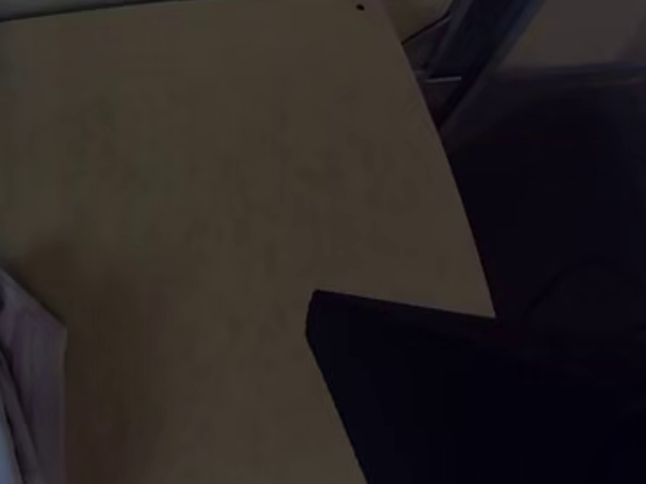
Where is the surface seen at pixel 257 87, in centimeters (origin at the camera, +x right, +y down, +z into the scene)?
(-4.3, -10.6, 40.5)

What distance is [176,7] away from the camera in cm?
41.2

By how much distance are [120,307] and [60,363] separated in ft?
0.156

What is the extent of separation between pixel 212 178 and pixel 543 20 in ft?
1.373

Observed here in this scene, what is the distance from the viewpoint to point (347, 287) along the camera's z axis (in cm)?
37.4

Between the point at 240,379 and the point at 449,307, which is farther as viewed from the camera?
the point at 449,307

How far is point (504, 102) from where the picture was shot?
743mm

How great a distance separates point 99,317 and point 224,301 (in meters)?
0.073

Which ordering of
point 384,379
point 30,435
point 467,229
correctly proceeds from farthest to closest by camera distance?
1. point 467,229
2. point 30,435
3. point 384,379

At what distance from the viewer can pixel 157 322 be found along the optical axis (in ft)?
1.102

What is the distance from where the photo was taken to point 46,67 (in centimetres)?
36.9

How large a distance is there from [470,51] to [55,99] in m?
0.441

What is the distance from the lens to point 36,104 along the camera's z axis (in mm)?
359

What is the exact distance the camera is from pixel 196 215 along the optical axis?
36.3 cm

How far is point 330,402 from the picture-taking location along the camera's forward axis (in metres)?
0.348

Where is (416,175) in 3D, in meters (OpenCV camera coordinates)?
(0.065, -0.044, 0.414)

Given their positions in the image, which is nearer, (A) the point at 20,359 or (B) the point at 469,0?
(A) the point at 20,359

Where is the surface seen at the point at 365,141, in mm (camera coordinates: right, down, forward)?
(30, -67, 412)

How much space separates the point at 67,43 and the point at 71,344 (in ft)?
0.700

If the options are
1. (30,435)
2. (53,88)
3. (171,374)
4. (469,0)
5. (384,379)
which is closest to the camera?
(384,379)

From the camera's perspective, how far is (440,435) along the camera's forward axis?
0.079 meters

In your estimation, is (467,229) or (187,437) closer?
(187,437)

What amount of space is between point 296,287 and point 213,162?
9.5cm
